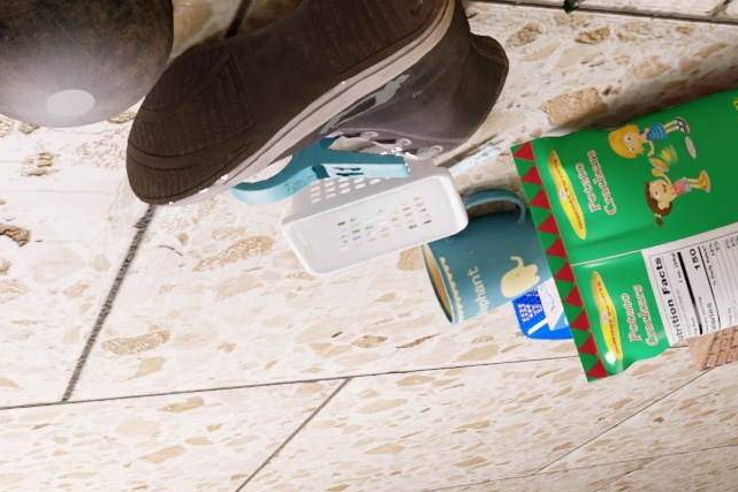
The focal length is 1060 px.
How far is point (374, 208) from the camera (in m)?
0.763
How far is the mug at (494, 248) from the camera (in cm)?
90.8
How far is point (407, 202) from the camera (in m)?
0.825
